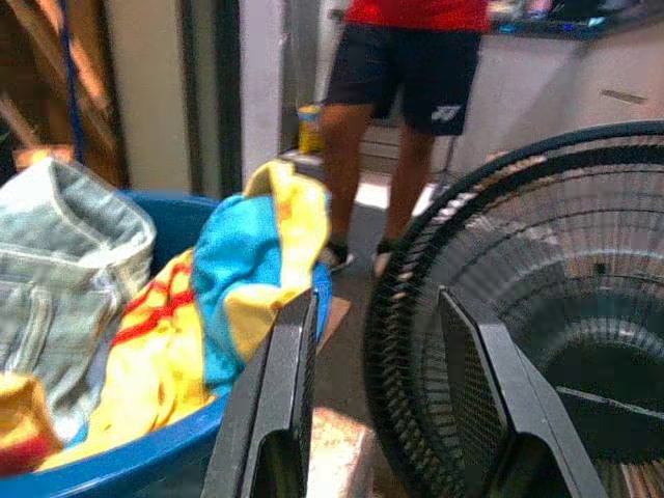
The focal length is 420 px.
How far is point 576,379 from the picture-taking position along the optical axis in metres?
0.272

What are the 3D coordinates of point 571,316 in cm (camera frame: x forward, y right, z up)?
(28.4, 16.2, -4.9)

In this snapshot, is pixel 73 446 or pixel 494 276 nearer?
pixel 73 446

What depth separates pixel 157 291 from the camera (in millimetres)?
325

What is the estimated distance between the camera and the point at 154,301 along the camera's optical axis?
32.2 centimetres

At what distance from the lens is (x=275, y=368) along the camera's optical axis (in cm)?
7.9

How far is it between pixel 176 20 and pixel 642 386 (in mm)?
1090

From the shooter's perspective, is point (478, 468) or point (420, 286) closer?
point (478, 468)

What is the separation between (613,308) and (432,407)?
14.7cm

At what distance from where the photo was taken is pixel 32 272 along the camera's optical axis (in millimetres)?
276

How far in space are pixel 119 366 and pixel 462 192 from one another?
0.875 feet

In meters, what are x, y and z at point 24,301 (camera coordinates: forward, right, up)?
(0.271, -0.197, -0.037)

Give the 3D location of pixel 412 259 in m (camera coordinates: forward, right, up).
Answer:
(0.320, 0.062, -0.012)

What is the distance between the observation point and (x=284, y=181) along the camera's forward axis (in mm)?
319

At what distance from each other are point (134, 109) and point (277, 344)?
1238 mm

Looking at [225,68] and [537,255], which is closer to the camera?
[537,255]

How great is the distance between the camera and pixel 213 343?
0.299 m

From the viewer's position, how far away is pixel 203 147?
3.624 feet

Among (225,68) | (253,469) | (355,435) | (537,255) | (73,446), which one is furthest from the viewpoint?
(225,68)

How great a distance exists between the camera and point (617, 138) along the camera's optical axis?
0.856ft

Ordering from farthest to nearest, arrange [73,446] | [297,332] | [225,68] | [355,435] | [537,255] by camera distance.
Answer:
[225,68], [355,435], [537,255], [73,446], [297,332]

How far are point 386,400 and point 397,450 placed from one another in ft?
0.133

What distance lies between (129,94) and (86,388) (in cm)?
103.6
